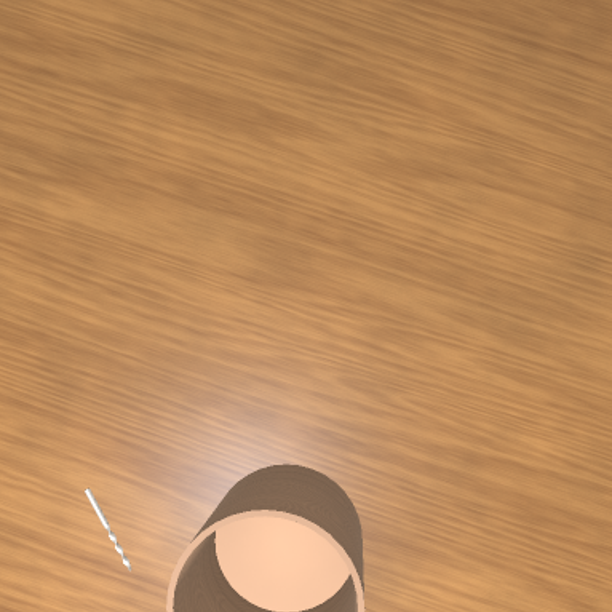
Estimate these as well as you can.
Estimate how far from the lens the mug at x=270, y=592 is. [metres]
0.443 m
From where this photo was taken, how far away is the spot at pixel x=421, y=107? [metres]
0.447 m
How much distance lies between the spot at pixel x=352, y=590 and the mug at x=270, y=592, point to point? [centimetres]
6.3 cm
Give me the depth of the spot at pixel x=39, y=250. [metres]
0.460 m
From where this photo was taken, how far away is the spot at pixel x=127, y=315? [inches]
17.9 in
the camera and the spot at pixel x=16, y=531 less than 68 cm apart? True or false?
true
